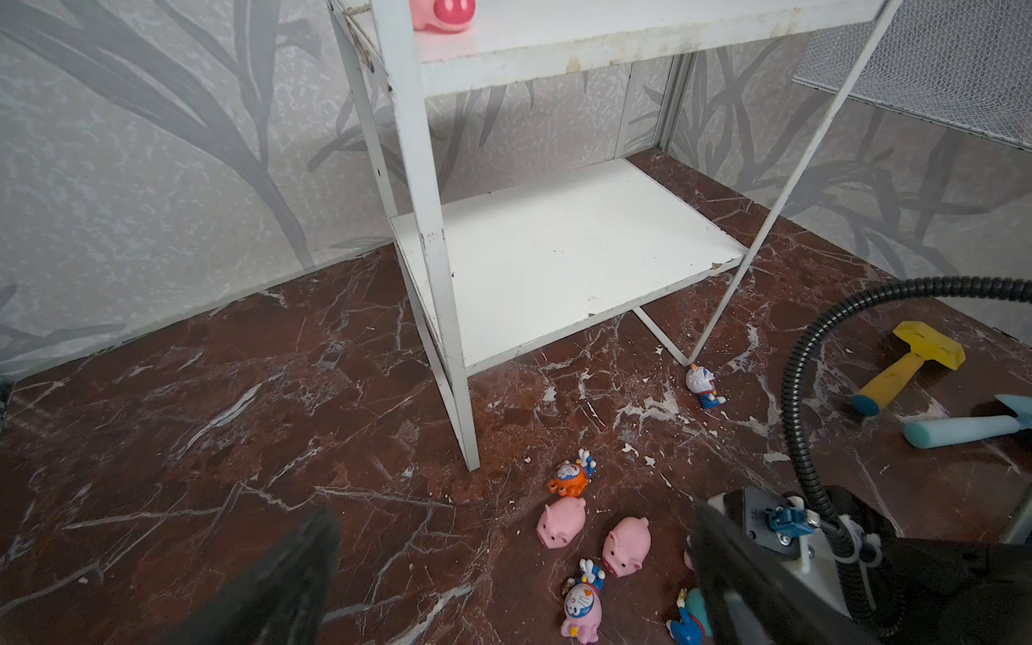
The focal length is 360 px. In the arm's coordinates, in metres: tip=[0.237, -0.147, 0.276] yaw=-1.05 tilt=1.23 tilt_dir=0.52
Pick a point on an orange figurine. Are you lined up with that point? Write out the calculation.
Orange figurine: pixel (570, 479)
Where the gripper would land, going straight down: (514, 638)
Gap right in the picture ≈ 0.054 m
Gap up in the picture ≈ 0.106 m
Picture right, in the arm's axes = (cos(yaw), sin(yaw)) = (cos(-1.05), sin(-1.05)) = (0.498, -0.867)
Picture up, in the arm's axes = (-sin(yaw), cos(yaw)) = (0.867, 0.498)
Move = gap right × picture right + gap up × picture up = 0.054 × (0.498, -0.867) + 0.106 × (0.867, 0.498) = (0.119, 0.006) m
New position = tip + move = (0.237, -0.147) + (0.119, 0.006) = (0.356, -0.141) m
Length of the move = √(0.119² + 0.006²) = 0.119 m
Lined up (within 0.02 m)? 0.119 ≥ 0.02, so no
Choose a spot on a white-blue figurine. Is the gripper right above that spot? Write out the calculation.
White-blue figurine: pixel (704, 385)
Where the gripper would land, going straight down: (514, 638)
Gap right in the picture ≈ 0.217 m
Gap up in the picture ≈ 0.202 m
Picture right, in the arm's axes = (cos(yaw), sin(yaw)) = (cos(-1.05), sin(-1.05)) = (0.498, -0.867)
Picture up, in the arm's axes = (-sin(yaw), cos(yaw)) = (0.867, 0.498)
Move = gap right × picture right + gap up × picture up = 0.217 × (0.498, -0.867) + 0.202 × (0.867, 0.498) = (0.283, -0.088) m
New position = tip + move = (0.237, -0.147) + (0.283, -0.088) = (0.520, -0.235) m
Length of the move = √(0.283² + (-0.088)²) = 0.296 m
Lined up (within 0.02 m)? 0.296 ≥ 0.02, so no
